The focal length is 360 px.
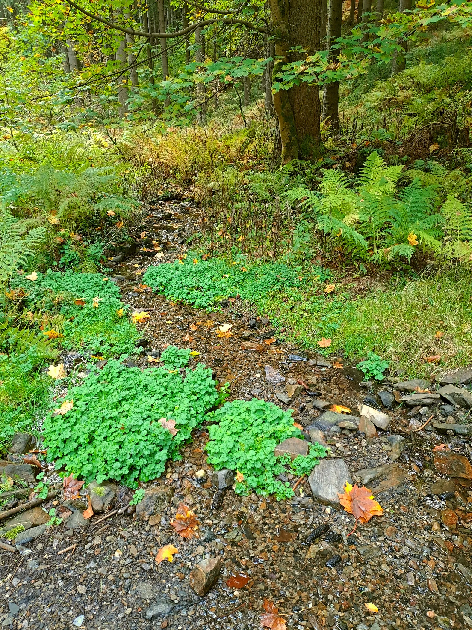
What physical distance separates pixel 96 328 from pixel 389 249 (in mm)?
3488

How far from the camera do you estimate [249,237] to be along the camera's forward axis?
5.58 m

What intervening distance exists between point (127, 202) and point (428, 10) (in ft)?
15.0

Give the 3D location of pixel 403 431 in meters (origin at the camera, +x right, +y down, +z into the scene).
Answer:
(1.36, 0.95, 2.97)

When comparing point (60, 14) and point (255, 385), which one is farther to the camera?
point (60, 14)

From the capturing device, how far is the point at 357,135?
7.71 m

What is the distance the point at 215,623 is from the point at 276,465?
3.28 ft

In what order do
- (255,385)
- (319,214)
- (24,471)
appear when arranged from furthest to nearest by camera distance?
(319,214) > (255,385) > (24,471)

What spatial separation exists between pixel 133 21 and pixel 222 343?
5.24 metres

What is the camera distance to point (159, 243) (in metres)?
6.18

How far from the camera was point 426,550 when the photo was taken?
218 cm

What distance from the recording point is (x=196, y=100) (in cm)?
565

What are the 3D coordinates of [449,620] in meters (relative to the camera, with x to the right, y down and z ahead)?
(1.09, 1.56, 1.86)

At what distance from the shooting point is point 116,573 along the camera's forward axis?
7.04 ft

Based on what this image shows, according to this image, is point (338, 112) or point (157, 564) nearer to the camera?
point (157, 564)

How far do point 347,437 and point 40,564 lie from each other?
2.25 metres

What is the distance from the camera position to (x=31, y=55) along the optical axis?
6.56 metres

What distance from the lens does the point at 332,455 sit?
9.10ft

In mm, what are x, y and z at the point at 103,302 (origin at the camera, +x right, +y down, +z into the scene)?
(-1595, -147, 4371)

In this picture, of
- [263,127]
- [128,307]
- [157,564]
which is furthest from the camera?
[263,127]

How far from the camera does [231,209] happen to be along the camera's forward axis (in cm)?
612

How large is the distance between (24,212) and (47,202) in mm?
428

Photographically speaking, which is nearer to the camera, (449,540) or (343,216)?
(449,540)
